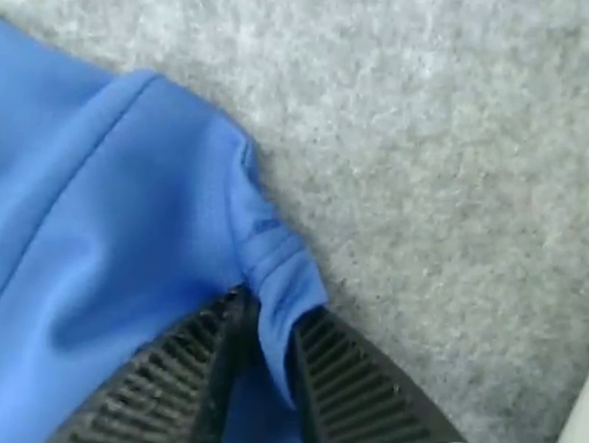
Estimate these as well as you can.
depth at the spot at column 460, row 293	13.1 cm
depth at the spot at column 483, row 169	12.5 cm
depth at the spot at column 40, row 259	12.3 cm
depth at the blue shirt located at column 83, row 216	12.1 cm
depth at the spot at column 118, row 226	12.2 cm
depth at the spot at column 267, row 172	12.7 cm
